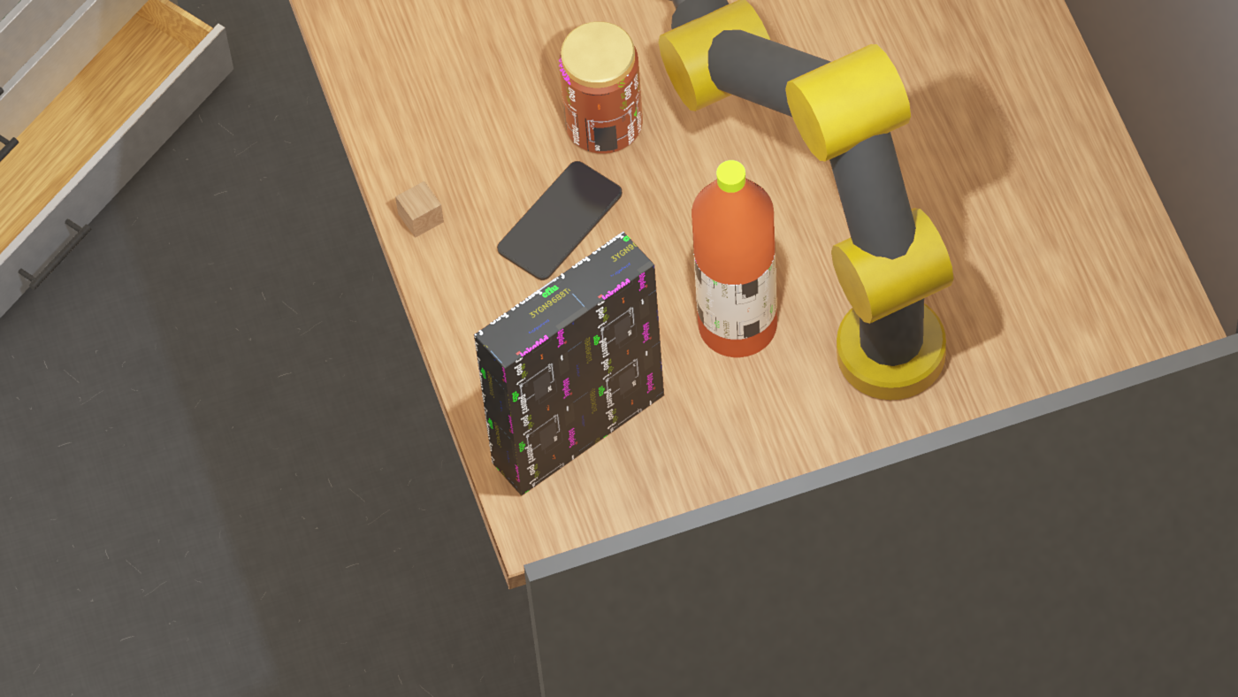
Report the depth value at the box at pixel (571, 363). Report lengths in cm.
Roughly 478 cm.
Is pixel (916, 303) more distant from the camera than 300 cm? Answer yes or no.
Yes.
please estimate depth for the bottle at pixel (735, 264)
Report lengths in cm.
Roughly 484 cm.
